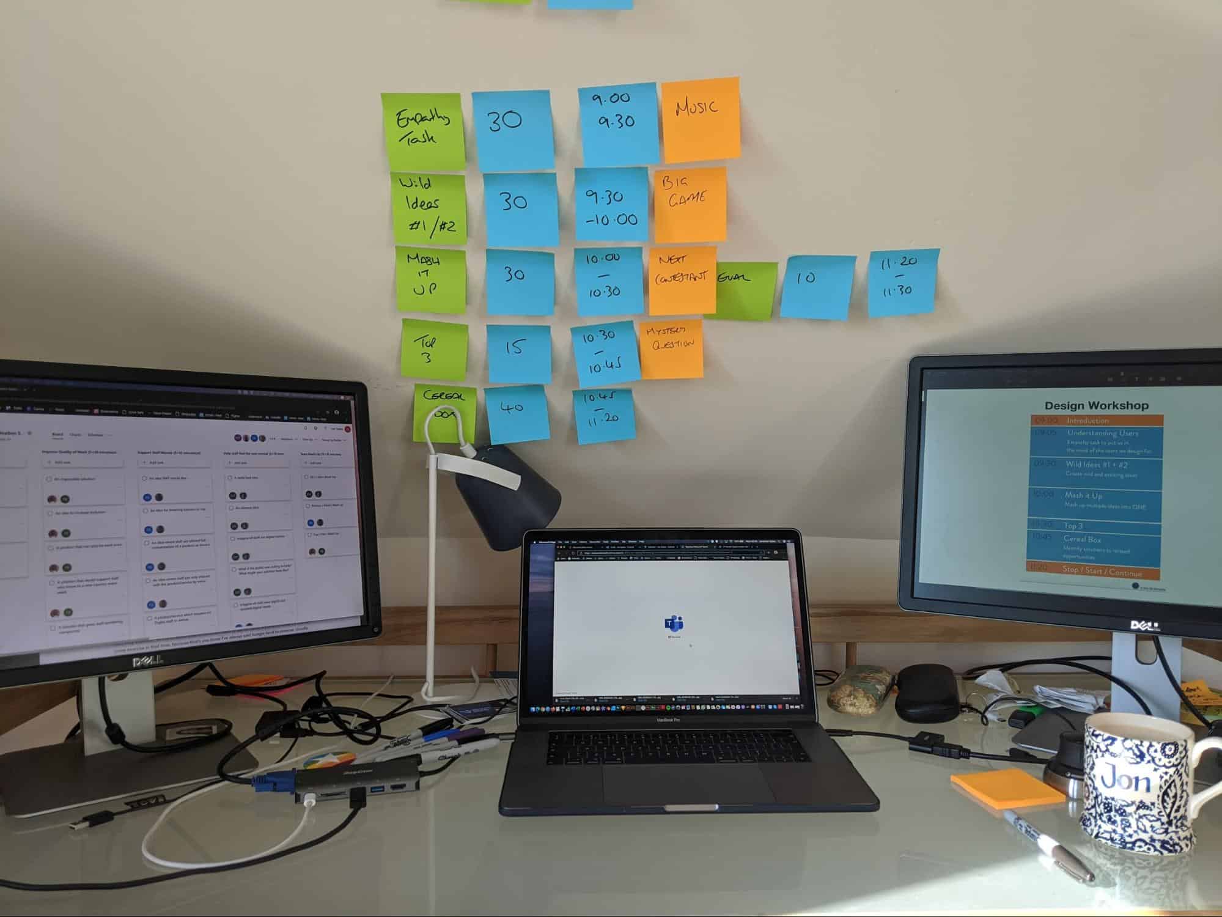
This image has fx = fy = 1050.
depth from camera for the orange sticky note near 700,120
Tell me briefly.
102 centimetres, roughly.
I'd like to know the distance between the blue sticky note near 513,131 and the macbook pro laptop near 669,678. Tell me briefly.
roughly 57 centimetres
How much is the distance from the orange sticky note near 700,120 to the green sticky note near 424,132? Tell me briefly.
Roughly 27 centimetres.
